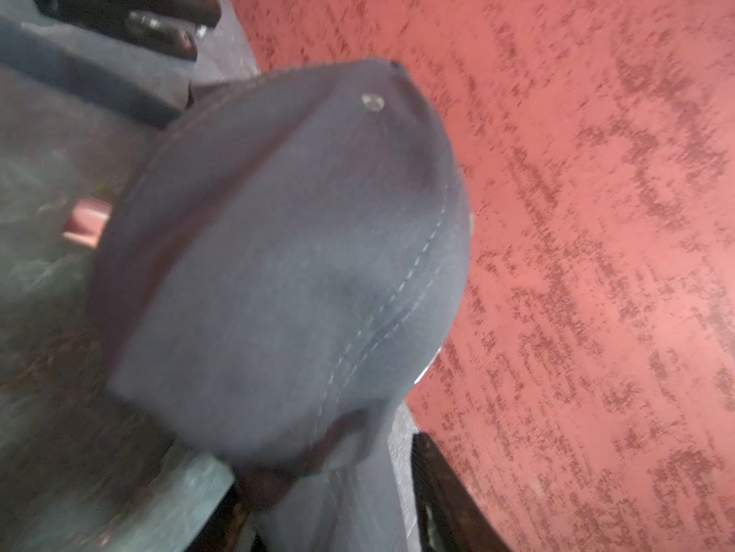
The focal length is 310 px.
What's the range from the camera to pixel column 325, row 24?
A: 19.9 cm B: 35.3 cm
Answer:
B
Can you estimate how far pixel column 654, row 242 is from pixel column 674, row 239 (centimeters)?
Answer:
1.3 cm
Tell me how far into the scene pixel column 408, row 56 sits, measured from the camera.
A: 19.6 cm B: 32.8 cm C: 11.8 cm
Answer:
B
Give the 3D distance separating pixel column 649, row 330 and pixel column 408, row 56.
A: 21.8 cm B: 33.7 cm
Answer:
B
Find the depth of pixel column 669, row 369.
A: 13.7 cm B: 29.8 cm C: 6.3 cm D: 2.9 cm
Answer:
B
how far away is pixel column 587, row 80 from the camera in this shot
A: 17.4 cm B: 27.9 cm C: 44.9 cm
Answer:
B
